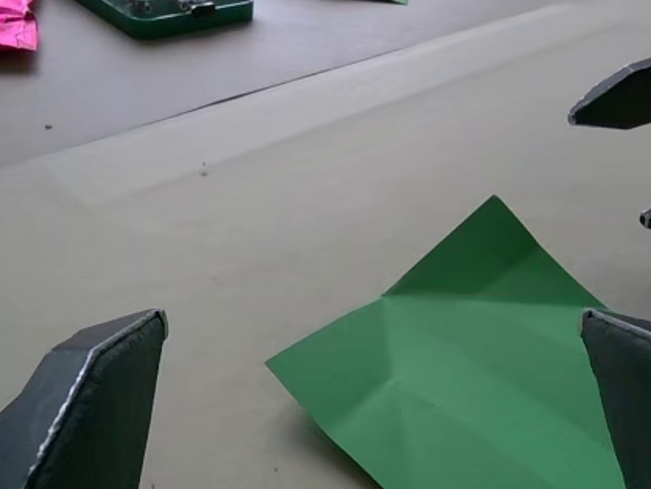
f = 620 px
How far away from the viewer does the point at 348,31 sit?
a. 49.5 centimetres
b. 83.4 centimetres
a. 49.5 centimetres
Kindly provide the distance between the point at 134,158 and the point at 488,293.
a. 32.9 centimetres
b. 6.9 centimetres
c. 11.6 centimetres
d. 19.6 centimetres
d. 19.6 centimetres
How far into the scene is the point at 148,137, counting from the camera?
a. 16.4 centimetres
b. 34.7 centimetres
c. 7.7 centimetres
b. 34.7 centimetres
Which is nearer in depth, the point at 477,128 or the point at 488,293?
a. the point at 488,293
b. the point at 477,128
a. the point at 488,293
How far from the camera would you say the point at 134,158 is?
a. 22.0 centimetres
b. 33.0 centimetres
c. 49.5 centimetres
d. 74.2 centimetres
b. 33.0 centimetres
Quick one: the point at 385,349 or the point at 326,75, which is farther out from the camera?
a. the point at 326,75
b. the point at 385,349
a. the point at 326,75
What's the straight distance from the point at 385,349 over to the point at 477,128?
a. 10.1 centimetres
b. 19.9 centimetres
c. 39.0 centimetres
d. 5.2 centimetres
b. 19.9 centimetres
